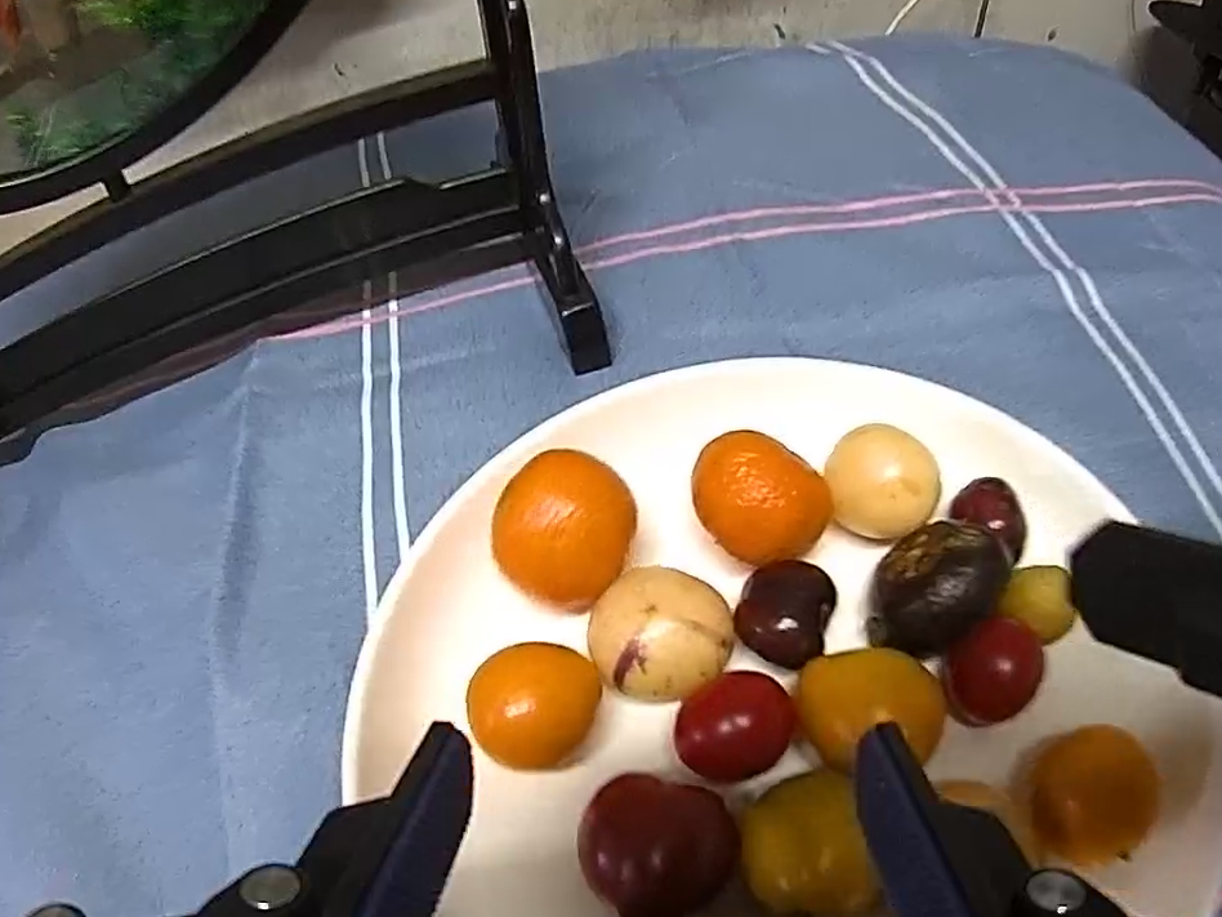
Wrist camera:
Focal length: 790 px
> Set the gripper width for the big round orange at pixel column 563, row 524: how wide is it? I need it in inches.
About 1.6 inches across.
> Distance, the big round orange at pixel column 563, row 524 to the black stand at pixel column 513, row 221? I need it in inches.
7.0 inches or so.
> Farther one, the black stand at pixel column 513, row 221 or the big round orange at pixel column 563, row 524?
My answer is the black stand.
